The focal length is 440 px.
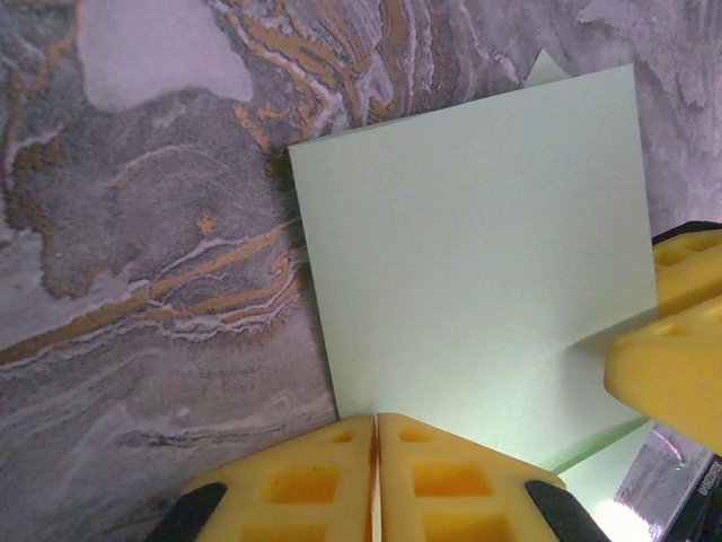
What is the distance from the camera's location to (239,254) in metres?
0.068

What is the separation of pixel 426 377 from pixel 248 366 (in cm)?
4.1

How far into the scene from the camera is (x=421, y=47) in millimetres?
84

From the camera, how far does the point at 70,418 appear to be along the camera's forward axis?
2.26 inches

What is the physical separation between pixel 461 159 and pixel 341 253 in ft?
0.109

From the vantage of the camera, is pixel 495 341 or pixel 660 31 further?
pixel 660 31

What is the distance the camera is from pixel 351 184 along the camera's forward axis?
0.076 meters

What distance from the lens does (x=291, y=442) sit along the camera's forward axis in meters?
0.076

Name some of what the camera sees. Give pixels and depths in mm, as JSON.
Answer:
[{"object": "pale sheet", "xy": [474, 248], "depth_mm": 97}]

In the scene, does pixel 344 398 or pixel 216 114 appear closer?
pixel 216 114

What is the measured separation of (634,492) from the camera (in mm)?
235

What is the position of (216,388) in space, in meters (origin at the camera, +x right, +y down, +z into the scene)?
(-0.024, 0.019, 0.070)

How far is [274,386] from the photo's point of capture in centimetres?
7.7

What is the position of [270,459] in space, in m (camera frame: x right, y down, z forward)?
(-0.015, 0.030, 0.071)

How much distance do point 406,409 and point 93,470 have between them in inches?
2.30

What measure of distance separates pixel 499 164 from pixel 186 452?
0.269ft

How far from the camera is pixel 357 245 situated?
8.0 cm

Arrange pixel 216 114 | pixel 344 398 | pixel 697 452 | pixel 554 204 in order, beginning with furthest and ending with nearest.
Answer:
pixel 697 452 > pixel 554 204 > pixel 344 398 > pixel 216 114
